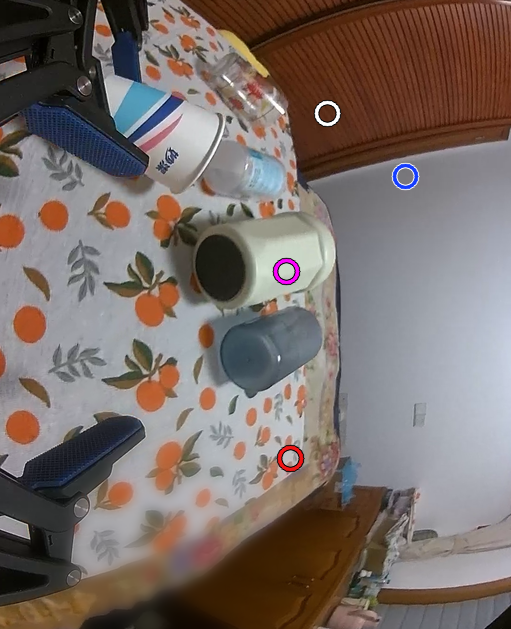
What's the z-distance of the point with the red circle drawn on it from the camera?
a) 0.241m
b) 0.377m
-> b
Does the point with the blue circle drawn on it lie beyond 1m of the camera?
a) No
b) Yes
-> b
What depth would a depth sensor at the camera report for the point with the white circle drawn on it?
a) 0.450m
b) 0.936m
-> b
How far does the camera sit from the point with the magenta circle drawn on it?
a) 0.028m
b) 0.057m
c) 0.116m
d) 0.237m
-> d
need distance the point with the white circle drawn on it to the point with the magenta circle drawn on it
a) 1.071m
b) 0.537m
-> a
